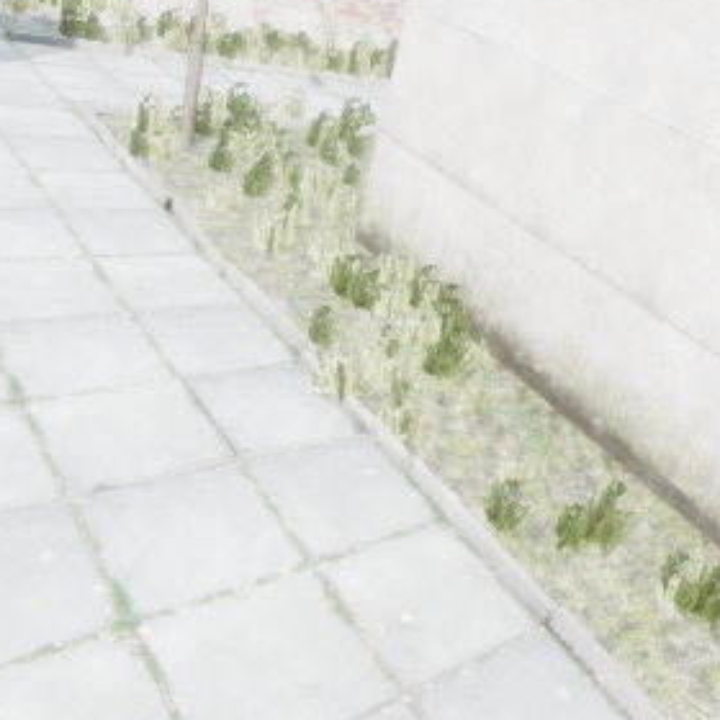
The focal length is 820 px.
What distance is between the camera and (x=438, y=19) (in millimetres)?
7702

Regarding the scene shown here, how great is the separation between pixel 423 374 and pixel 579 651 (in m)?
2.99

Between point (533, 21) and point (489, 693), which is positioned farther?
point (533, 21)

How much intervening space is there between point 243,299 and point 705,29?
14.7 ft

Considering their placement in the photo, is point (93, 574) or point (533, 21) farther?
point (533, 21)

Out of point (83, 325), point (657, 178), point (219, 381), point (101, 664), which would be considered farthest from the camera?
point (83, 325)

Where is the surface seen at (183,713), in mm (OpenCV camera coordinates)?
(-745, 1601, 4107)

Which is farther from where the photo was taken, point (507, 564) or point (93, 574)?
point (507, 564)

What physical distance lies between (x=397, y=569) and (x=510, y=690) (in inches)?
39.3

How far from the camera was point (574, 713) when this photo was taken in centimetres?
437

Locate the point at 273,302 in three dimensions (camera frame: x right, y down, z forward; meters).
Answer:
(-0.70, -0.54, 7.71)

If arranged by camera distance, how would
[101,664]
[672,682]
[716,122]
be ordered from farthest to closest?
[716,122], [672,682], [101,664]

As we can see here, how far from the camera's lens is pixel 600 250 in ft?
20.9

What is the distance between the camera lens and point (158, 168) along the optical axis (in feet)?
32.6

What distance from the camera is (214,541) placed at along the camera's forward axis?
5.06 metres

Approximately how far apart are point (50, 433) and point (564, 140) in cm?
431

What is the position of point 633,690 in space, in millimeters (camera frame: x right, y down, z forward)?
(1507, 1791, 4369)

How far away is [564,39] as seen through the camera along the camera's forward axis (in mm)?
6409

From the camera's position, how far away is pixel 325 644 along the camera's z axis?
454cm

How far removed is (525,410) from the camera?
693 centimetres

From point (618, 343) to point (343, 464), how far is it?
92.9 inches

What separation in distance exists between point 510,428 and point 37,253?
14.0 ft

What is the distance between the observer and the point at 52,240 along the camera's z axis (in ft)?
25.9
